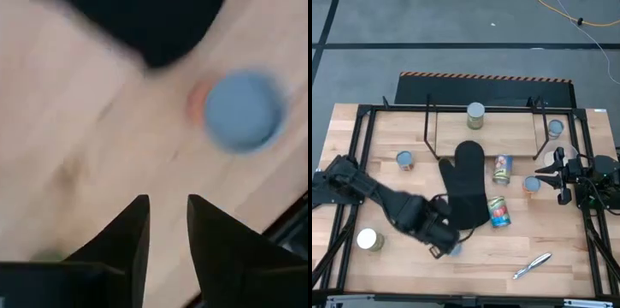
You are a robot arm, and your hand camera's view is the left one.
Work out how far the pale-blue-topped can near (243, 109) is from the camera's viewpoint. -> Approximately 8.4 inches
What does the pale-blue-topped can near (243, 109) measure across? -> Approximately 2.4 inches
